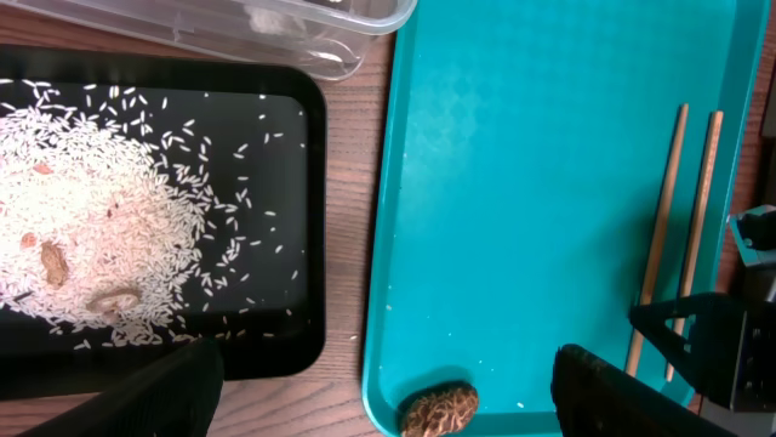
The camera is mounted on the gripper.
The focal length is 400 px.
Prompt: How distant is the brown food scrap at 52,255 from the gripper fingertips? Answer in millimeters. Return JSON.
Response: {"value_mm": 246}

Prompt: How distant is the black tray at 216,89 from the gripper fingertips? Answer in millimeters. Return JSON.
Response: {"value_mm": 218}

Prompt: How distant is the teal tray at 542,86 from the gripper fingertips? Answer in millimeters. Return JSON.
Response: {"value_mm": 272}

